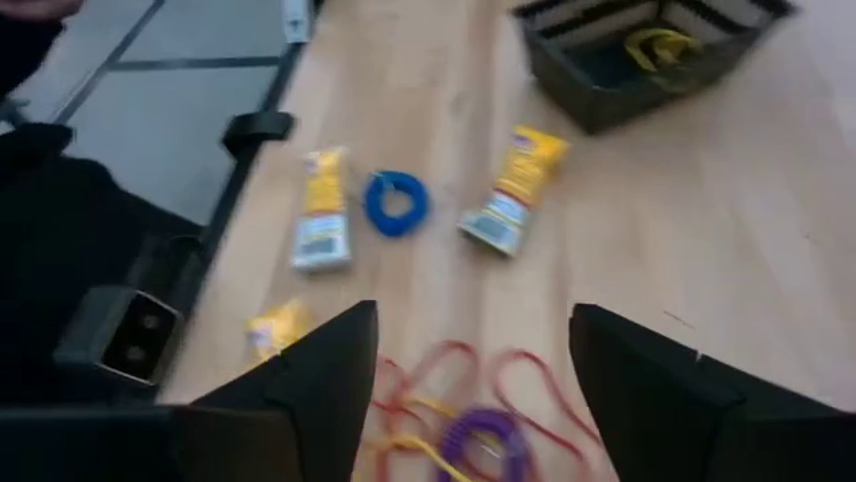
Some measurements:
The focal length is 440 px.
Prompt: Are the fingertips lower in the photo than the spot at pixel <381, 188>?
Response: yes

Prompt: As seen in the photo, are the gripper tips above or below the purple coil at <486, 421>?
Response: above

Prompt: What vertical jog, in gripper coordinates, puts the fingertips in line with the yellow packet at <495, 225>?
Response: down by 2.2 cm

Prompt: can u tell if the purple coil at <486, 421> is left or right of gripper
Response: right

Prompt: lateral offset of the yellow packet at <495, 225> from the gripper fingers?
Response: right by 2.6 cm

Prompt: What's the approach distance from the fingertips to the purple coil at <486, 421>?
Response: around 6.9 cm

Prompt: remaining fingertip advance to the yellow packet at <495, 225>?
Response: around 14.1 cm

